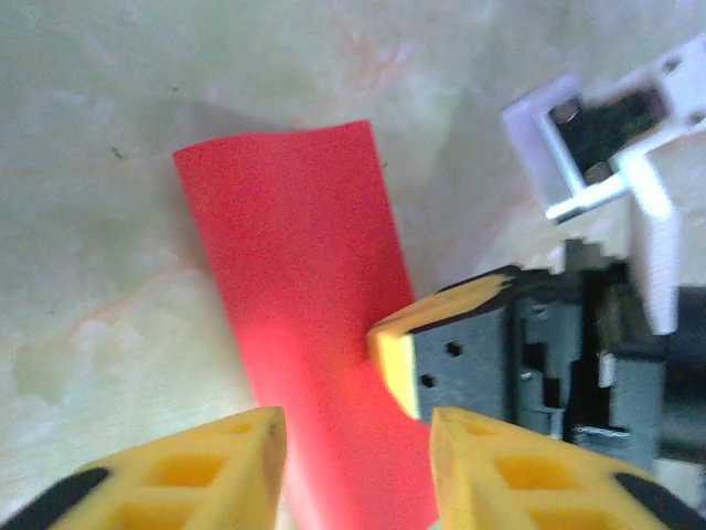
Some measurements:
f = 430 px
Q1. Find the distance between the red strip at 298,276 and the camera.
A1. 17.3cm

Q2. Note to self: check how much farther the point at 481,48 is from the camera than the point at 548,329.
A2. 8.9cm

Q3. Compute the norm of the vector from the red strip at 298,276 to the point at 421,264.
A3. 6.6cm

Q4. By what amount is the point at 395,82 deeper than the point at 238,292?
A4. 3.9cm

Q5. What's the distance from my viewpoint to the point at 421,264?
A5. 21.0cm

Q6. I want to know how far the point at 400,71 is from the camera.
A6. 20.0cm

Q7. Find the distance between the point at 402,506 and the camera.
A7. 20.2cm

